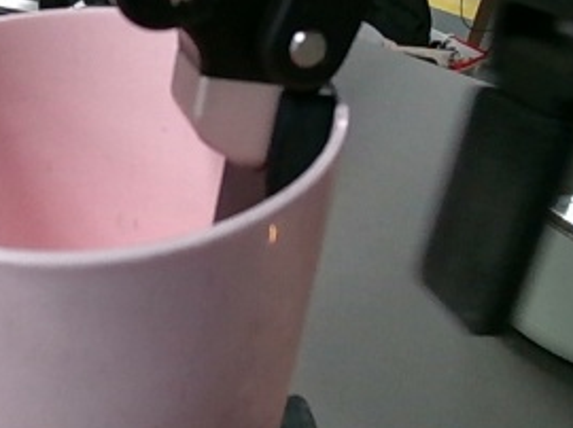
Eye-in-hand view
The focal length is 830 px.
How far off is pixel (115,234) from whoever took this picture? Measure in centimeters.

15.5 cm

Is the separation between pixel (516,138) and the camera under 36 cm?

yes

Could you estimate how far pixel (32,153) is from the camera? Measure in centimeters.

14.4 cm

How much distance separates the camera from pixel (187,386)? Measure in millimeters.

100 mm

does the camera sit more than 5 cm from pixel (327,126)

yes

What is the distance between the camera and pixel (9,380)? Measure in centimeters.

9.2 cm

